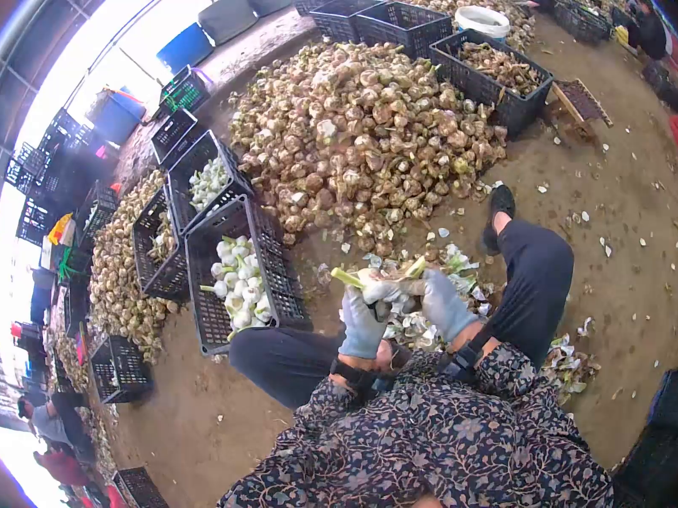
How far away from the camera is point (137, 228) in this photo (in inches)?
39.59

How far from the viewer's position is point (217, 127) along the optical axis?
4.241 feet

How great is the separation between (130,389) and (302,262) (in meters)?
1.147

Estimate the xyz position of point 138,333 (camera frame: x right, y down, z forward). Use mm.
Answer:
(-1016, 408, 988)

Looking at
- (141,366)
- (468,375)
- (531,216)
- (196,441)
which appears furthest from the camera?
(141,366)

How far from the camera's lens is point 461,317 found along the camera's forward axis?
358 millimetres

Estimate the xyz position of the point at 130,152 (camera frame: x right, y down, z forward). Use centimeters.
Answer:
(-190.4, -91.3, 167.8)

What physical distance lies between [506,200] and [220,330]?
0.998 metres

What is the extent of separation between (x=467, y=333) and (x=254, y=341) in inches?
16.38

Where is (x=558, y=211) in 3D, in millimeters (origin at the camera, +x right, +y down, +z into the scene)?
(758, -143, 658)

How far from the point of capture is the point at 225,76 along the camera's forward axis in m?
1.403

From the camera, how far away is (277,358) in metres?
0.516

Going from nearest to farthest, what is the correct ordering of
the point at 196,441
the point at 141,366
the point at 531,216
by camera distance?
the point at 531,216 < the point at 196,441 < the point at 141,366

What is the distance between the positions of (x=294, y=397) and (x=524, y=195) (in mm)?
910

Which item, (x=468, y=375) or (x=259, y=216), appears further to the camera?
(x=259, y=216)

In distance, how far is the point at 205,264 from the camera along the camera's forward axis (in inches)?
33.74

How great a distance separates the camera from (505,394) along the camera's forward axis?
27.7cm

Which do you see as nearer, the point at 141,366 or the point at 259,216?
the point at 259,216

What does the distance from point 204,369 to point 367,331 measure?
91.3cm

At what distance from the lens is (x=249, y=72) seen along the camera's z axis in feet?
4.430

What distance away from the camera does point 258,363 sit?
515mm

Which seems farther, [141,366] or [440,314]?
[141,366]

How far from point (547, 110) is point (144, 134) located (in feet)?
9.193
